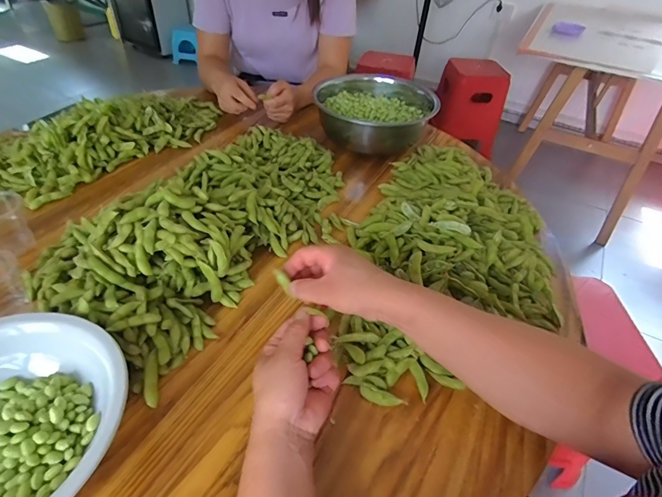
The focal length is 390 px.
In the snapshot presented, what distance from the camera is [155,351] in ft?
1.381

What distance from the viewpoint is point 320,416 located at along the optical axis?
13.83 inches

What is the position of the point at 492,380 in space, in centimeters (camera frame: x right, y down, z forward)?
(15.6, 12.7, 37.4)

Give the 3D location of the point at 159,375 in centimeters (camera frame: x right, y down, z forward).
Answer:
(-18.7, 13.9, 42.2)

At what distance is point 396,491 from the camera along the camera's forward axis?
36.5cm

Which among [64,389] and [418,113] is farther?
[418,113]

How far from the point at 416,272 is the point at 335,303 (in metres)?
0.172

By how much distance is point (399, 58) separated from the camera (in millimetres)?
2162

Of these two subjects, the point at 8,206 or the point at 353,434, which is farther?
the point at 8,206

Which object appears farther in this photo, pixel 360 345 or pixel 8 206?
pixel 8 206

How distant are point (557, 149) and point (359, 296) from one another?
2.190 m

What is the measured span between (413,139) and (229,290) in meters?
0.529

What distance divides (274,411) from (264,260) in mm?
280

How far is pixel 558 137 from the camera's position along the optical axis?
1801 millimetres

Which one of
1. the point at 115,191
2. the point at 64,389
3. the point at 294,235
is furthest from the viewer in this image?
the point at 115,191

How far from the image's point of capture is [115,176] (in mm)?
704

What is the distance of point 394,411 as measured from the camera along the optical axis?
0.421 meters

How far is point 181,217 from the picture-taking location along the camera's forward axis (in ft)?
1.593

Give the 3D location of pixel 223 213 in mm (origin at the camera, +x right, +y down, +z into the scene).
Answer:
(-145, -47, 523)

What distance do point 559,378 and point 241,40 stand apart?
107.0 centimetres

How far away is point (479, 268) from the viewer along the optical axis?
543 millimetres

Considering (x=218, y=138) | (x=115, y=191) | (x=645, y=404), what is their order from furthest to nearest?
(x=218, y=138)
(x=115, y=191)
(x=645, y=404)
